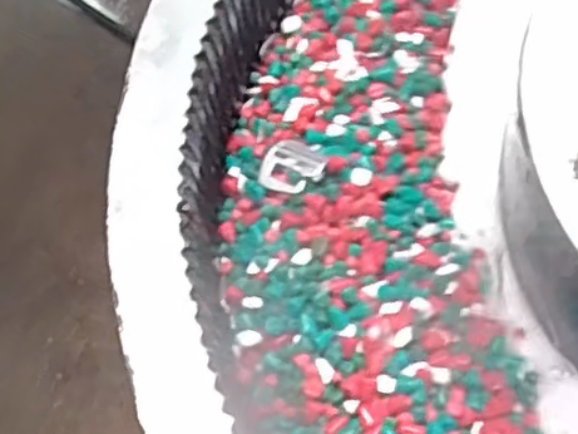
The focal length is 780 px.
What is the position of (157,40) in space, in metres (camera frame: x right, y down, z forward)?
(-0.095, -0.127, 0.555)

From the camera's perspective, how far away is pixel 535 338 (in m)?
0.569

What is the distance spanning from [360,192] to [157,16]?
7.96 inches

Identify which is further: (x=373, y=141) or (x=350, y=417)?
(x=373, y=141)

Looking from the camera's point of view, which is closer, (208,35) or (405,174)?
(208,35)

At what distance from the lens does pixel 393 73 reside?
65.5 cm

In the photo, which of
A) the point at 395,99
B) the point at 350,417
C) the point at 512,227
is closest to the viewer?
the point at 350,417

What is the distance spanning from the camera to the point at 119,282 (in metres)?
0.479

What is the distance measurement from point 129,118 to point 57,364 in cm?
101.3

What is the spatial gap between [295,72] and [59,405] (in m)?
0.967

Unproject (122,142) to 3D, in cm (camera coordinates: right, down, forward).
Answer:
(-11.3, -5.0, 52.1)

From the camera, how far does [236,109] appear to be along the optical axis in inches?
25.71

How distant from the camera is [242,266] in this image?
0.586m

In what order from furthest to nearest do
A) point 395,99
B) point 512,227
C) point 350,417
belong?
point 395,99 > point 512,227 > point 350,417

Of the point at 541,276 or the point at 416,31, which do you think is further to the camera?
the point at 416,31

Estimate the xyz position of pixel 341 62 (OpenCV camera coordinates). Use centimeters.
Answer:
(4.4, -13.0, 65.3)

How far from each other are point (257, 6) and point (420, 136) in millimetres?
172

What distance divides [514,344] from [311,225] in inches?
6.82

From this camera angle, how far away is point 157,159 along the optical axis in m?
0.510

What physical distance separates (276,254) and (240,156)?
0.096 m

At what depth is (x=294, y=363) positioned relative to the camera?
547 mm

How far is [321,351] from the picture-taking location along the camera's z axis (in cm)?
54.6

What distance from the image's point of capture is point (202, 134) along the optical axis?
565 mm
